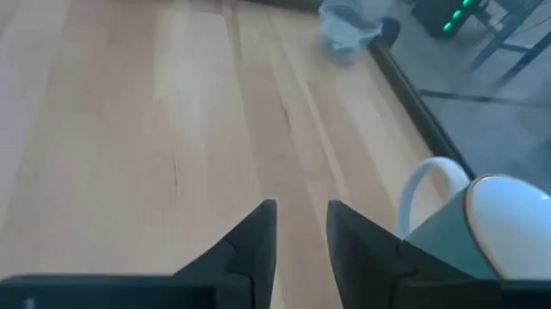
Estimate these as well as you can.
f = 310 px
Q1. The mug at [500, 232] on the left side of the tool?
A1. No.

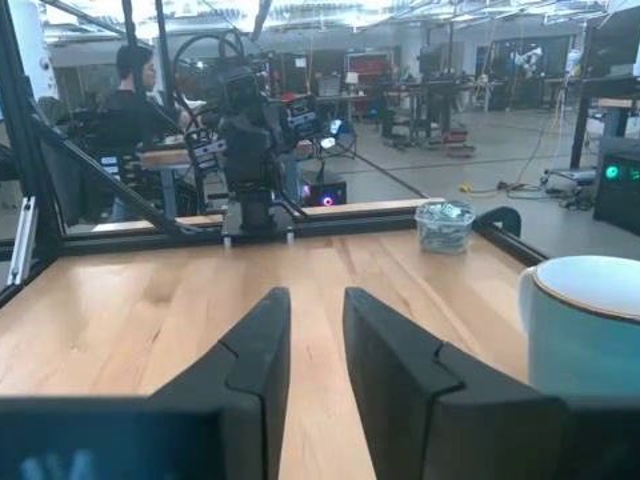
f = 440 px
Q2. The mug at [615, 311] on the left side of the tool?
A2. No.

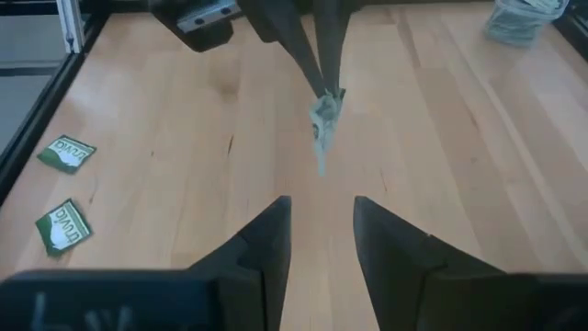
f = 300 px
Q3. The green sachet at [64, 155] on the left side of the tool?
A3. Yes.

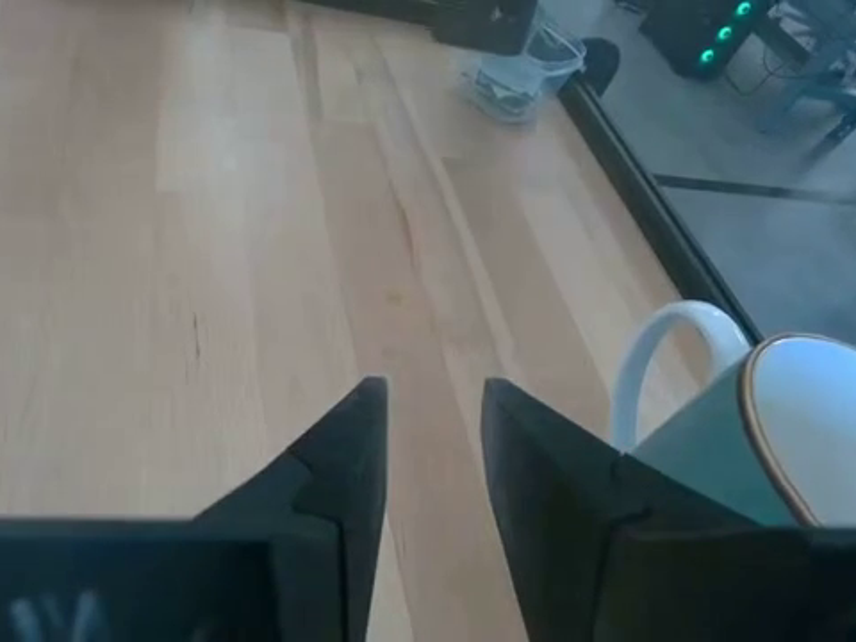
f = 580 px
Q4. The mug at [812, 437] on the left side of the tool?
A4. No.

